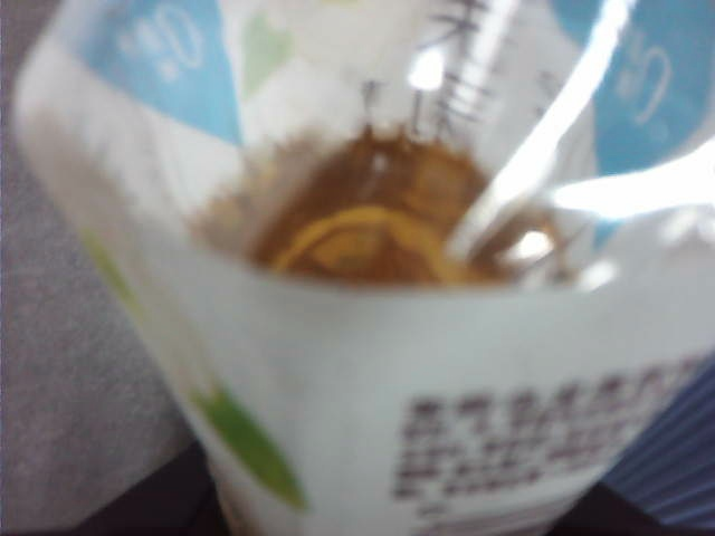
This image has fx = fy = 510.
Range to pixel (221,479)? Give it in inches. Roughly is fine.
3 in
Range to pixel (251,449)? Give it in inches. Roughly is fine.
4 in
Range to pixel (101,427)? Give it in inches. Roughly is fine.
8 in
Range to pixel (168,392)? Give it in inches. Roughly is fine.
8 in
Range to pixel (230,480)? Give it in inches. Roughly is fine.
3 in
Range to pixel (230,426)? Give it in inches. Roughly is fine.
8 in
